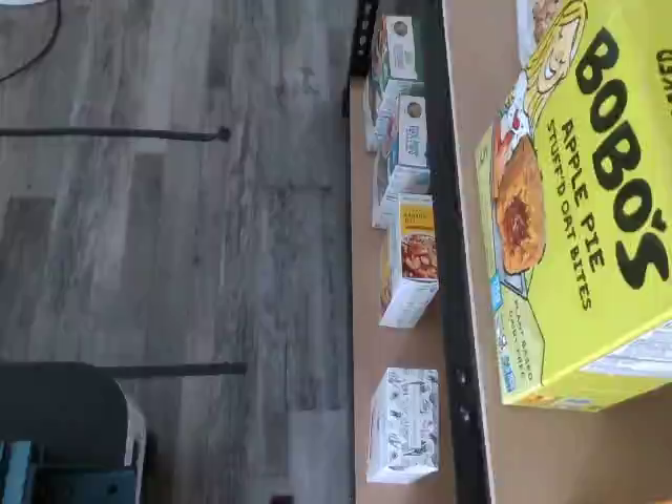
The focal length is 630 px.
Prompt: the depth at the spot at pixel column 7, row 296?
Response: Around 1055 millimeters

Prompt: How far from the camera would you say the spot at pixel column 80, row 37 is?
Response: Around 1265 millimeters

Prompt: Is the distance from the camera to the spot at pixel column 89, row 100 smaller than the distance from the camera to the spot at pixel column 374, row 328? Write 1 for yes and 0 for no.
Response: 0

